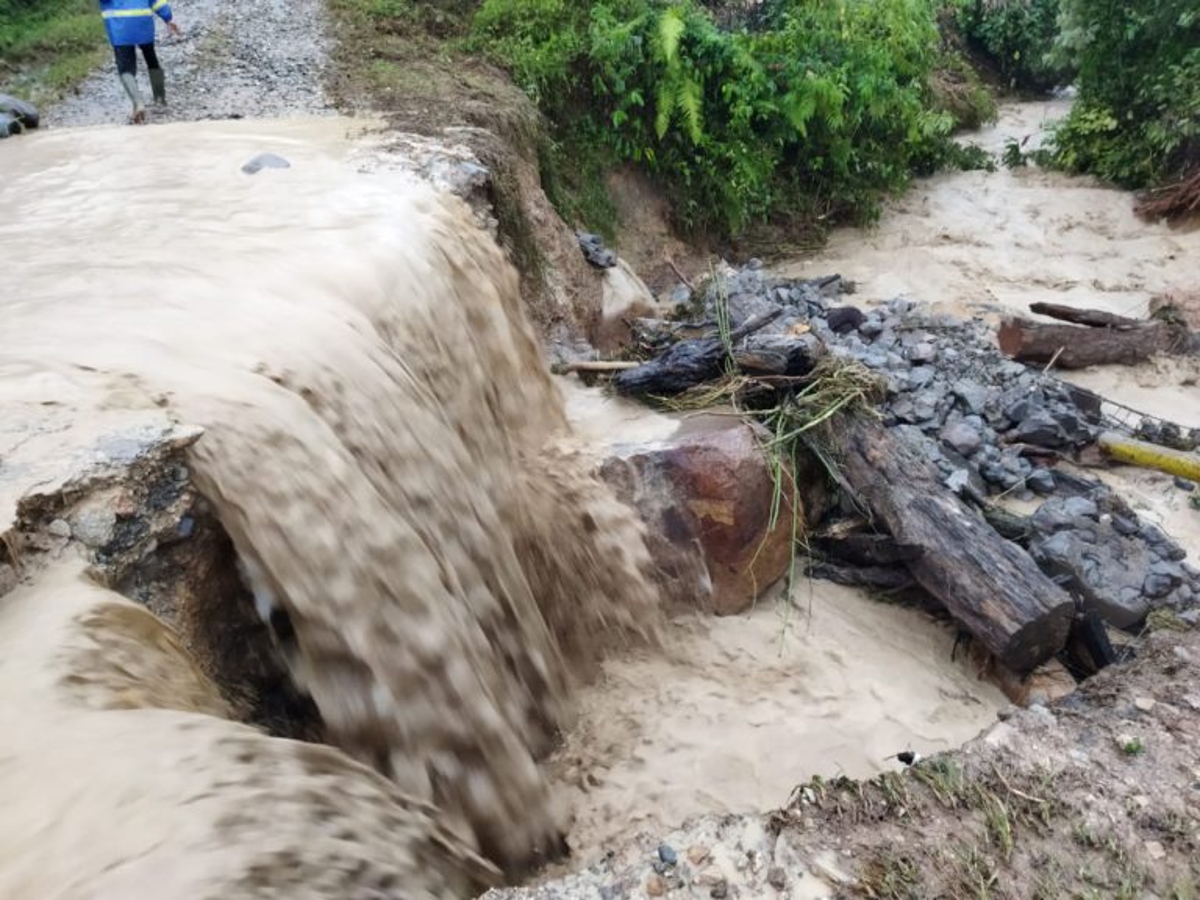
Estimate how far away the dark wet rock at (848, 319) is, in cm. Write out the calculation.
Edge pixels: (825, 318), (866, 318)
Physical span ~ 31.5 cm
Apparent span = 866 - 825 = 41 px
Focal length ~ 860 px
Distance from the camera = focal length * physical span / apparent span = 860 * 31.5 / 41 = 660.7 cm
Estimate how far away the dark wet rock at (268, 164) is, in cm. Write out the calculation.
Edge pixels: (241, 170), (289, 162)
Physical span ~ 30.6 cm
Apparent span = sqrt((289 - 241)**2 + (170 - 162)**2) = 49 px
Distance from the camera = focal length * physical span / apparent span = 860 * 30.6 / 49 = 537.1 cm
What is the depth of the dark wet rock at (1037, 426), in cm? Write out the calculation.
Edge pixels: (1008, 431), (1068, 441)
Physical span ~ 37.8 cm
Apparent span = sqrt((1068 - 1008)**2 + (441 - 431)**2) = 61 px
Distance from the camera = focal length * physical span / apparent span = 860 * 37.8 / 61 = 532.9 cm
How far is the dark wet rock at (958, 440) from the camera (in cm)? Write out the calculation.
Edge pixels: (945, 424), (977, 450)
Physical span ~ 25.4 cm
Apparent span = sqrt((977 - 945)**2 + (450 - 424)**2) = 41 px
Distance from the camera = focal length * physical span / apparent span = 860 * 25.4 / 41 = 532.8 cm
